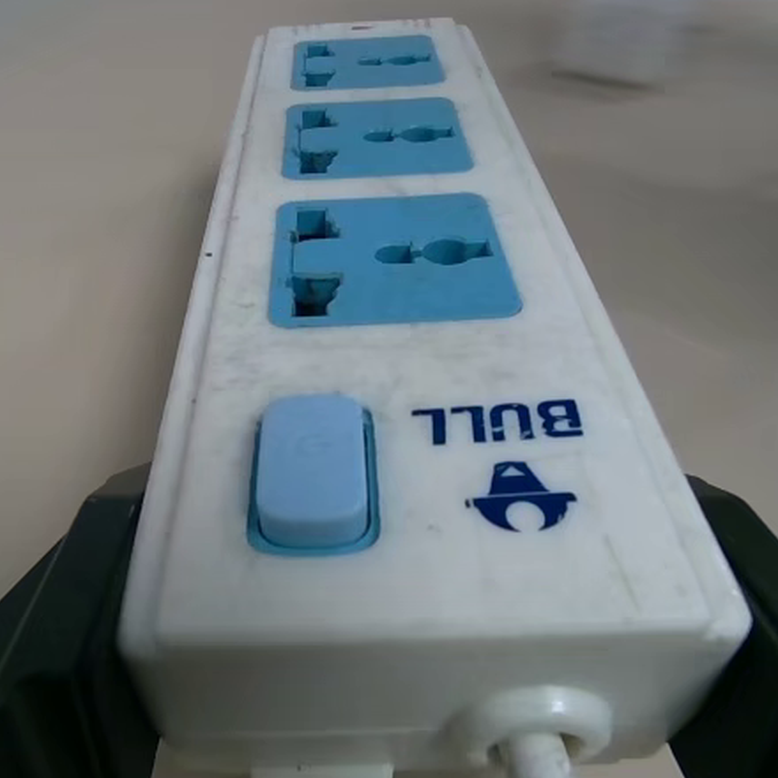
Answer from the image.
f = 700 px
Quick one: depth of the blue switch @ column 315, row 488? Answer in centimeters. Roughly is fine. 7 centimeters from the camera.
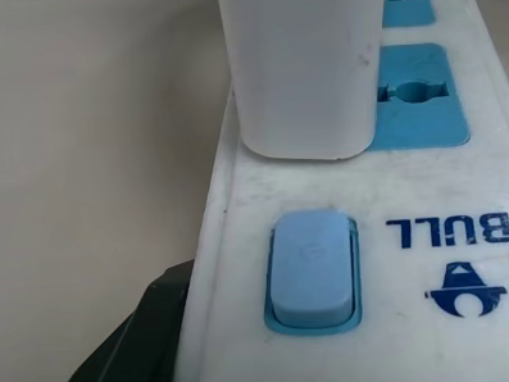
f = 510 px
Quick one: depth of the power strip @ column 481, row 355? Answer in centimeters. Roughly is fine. 6 centimeters from the camera.
